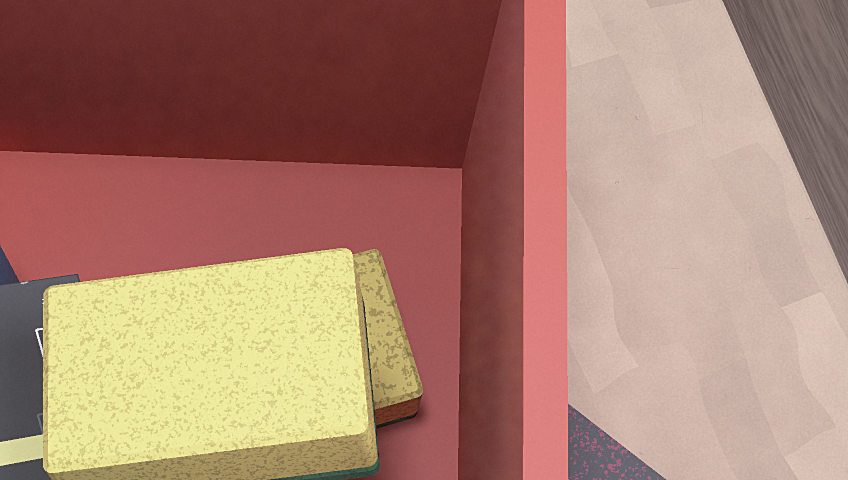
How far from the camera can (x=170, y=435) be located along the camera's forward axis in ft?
1.625

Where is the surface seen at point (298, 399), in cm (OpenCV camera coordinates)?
(-3.4, 4.3, 49.7)

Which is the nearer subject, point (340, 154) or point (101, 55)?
point (101, 55)

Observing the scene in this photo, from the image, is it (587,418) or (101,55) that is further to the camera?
(587,418)

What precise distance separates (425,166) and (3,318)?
21.7 centimetres

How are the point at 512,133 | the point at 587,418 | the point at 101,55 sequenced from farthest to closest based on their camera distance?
1. the point at 587,418
2. the point at 101,55
3. the point at 512,133

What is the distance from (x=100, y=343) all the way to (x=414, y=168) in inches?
9.06

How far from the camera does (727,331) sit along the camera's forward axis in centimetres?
70.7

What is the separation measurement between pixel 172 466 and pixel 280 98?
0.623 feet

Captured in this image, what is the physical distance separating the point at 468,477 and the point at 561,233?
0.566 feet

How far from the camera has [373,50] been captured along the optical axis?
0.609 meters

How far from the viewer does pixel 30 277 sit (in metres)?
0.694

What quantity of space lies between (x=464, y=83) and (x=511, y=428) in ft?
0.575

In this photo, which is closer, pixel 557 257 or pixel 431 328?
pixel 557 257

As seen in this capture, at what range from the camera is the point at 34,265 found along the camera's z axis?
27.38 inches

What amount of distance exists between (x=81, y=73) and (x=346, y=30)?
0.333 ft

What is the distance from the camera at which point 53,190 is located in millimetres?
705

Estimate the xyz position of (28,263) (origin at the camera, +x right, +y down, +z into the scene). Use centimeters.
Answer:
(-15.0, 0.9, 69.6)

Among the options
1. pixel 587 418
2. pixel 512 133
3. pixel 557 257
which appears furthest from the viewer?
pixel 587 418

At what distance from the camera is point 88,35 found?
0.602 m

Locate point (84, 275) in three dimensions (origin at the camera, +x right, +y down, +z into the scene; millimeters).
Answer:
(-129, 13, 695)

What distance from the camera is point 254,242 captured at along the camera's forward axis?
0.703 metres

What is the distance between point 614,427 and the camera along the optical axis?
693 millimetres
